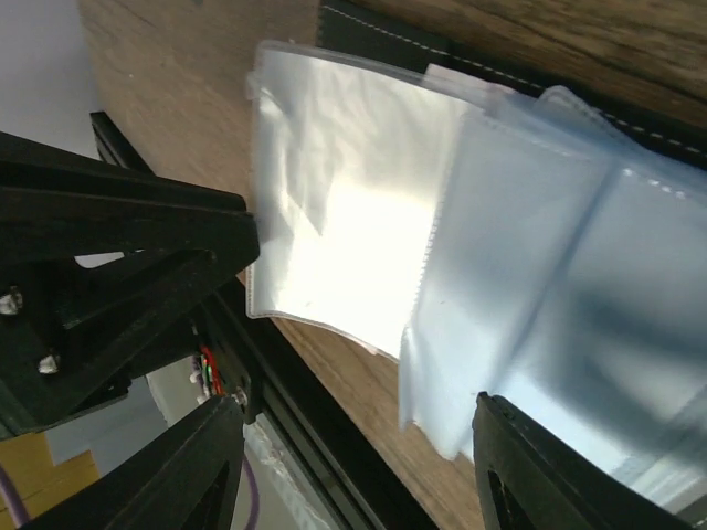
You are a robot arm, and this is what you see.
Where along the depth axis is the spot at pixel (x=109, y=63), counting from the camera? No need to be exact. 36 cm
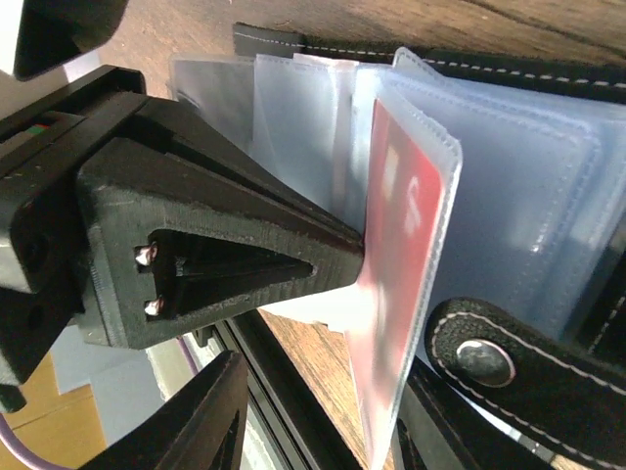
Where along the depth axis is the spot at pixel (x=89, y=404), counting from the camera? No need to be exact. 300 cm
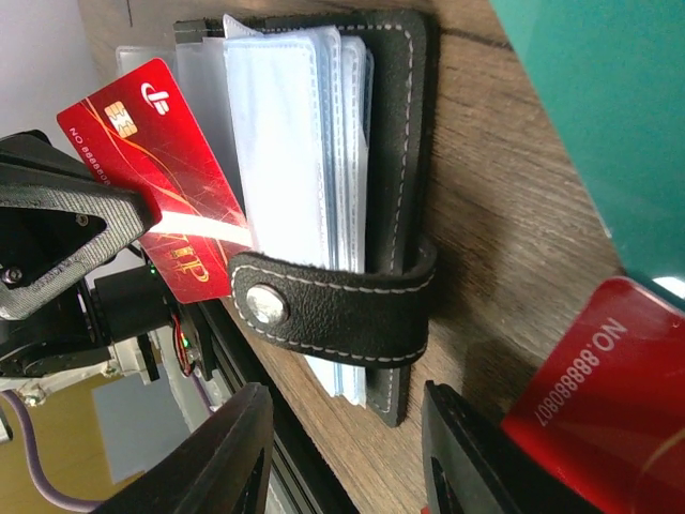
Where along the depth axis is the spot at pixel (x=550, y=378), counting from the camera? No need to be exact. 7 cm
